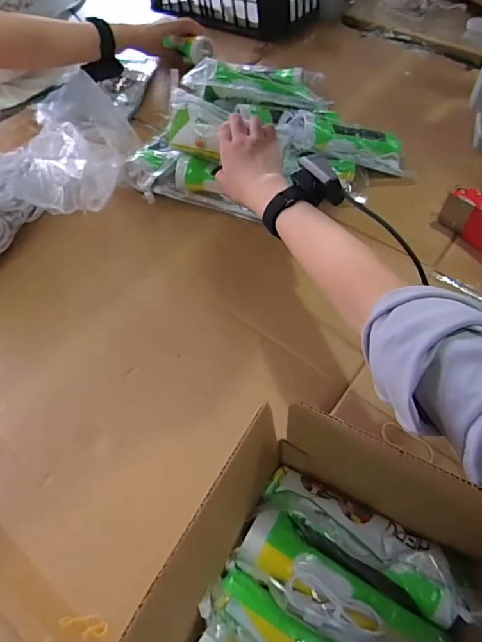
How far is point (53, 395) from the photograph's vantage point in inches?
20.14

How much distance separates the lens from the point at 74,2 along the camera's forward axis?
0.850 m

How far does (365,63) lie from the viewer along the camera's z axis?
0.892 m

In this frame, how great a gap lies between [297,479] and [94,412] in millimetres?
235

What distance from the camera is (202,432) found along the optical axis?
1.558 ft

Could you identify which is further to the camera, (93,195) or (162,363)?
(93,195)

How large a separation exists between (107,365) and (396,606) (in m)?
0.361

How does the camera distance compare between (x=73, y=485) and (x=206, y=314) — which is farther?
(x=206, y=314)

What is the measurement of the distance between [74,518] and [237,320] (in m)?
0.259

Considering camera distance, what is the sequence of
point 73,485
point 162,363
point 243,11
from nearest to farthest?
point 73,485 < point 162,363 < point 243,11

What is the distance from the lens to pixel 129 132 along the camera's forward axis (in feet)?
2.313

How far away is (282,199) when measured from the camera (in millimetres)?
477

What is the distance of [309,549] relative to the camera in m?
0.366

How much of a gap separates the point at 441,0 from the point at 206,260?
82.9 centimetres

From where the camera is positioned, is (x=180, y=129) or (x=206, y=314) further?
(x=180, y=129)

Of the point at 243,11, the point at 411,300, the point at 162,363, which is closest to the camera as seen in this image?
the point at 411,300

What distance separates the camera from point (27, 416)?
0.500m

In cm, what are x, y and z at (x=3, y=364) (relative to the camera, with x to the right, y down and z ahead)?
(-26.9, 4.7, 54.0)

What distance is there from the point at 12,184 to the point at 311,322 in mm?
453

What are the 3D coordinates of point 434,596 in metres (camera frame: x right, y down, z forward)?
(0.146, 0.206, 0.344)

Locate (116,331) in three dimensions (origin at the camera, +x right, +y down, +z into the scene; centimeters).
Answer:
(-14.6, 1.1, 54.7)

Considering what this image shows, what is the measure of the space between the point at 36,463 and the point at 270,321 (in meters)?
0.284

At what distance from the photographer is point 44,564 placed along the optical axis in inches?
16.87
